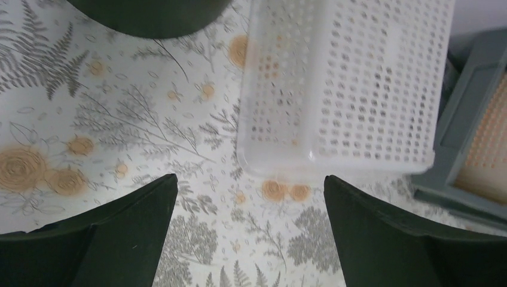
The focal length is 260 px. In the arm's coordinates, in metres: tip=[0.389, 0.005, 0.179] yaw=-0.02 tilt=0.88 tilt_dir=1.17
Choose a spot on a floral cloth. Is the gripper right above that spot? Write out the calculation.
Floral cloth: at (120, 110)
Spot straight below the gripper: (193, 151)
Error right in the picture ≈ -0.077 m
Error up in the picture ≈ 0.046 m
Picture right, in the arm's axes = (cos(yaw), sin(yaw)) = (cos(-0.02), sin(-0.02)) = (1.000, -0.020)
Picture up, in the arm's axes = (-sin(yaw), cos(yaw)) = (0.020, 1.000)
Move = error right × picture right + error up × picture up = -0.077 × (1.000, -0.020) + 0.046 × (0.020, 1.000) = (-0.076, 0.048) m
Target = tip + move = (0.389, 0.005) + (-0.076, 0.048) = (0.313, 0.053) m
Distance to move = √((-0.076)² + 0.048²) = 0.090 m
Lined up (within 0.02 m)? 0.090 ≥ 0.02, so no
